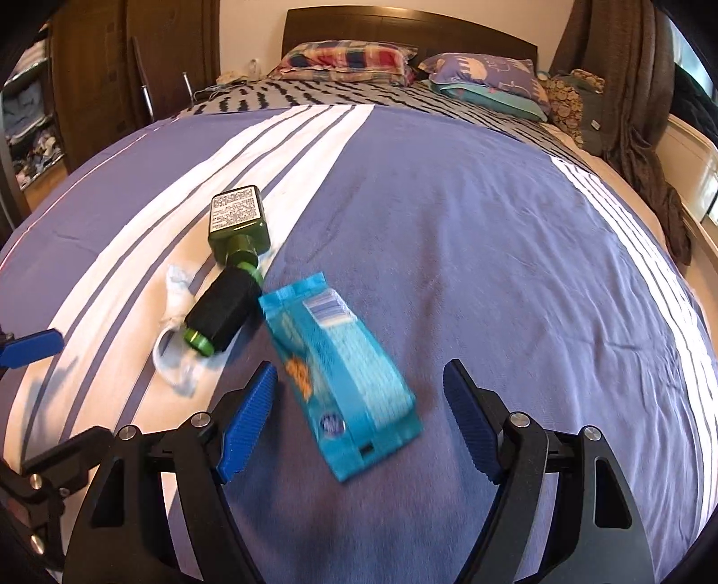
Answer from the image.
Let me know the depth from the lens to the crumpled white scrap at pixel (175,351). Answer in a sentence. The crumpled white scrap at pixel (175,351) is at a depth of 12.9 cm.
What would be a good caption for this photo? A robot gripper reaches toward a blue packet and a green bottle on a striped bed.
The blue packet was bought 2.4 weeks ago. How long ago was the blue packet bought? 2.4 weeks ago
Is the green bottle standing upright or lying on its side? Lying on its side
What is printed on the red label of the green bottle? The label is white, not red
